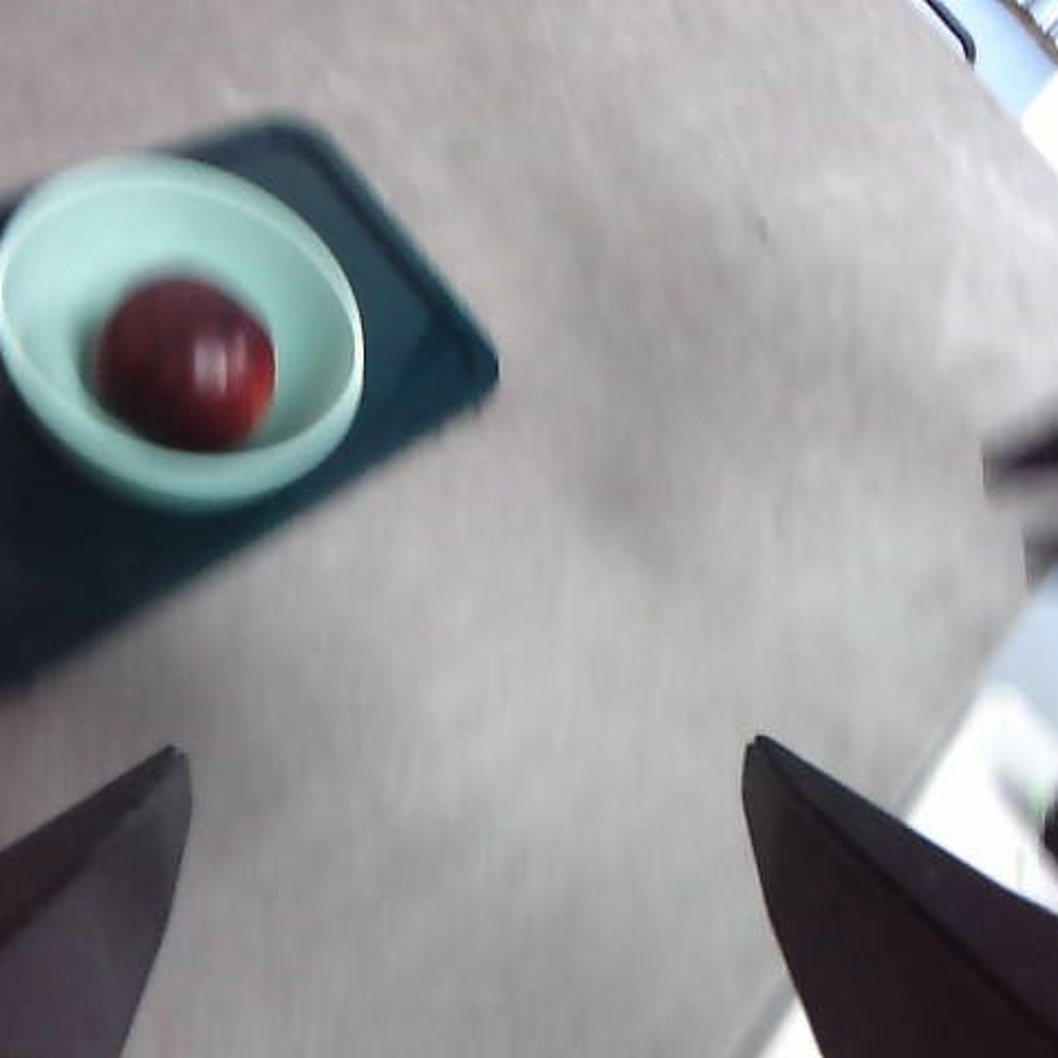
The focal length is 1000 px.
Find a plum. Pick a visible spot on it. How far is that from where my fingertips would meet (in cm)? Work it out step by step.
Where the fingertips would meet: pixel (478, 770), depth ≈ 12.3 cm
Plum: pixel (186, 364), depth ≈ 33.4 cm
Ahead = object depth - fingertip depth = 33.4 - 12.3 = 21.1 cm
Right of the fingertips ≈ -9.6 cm
Down from the fingertips ≈ -8.5 cm
Straight-line distance = √(ahead² + right² + down²) = √(21.1² + (-9.6)² + (-8.5)²) = 24.7 cm
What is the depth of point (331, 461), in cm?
40.0
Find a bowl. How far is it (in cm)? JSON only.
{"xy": [309, 298], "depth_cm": 38.5}
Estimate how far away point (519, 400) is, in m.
0.459
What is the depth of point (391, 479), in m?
0.413
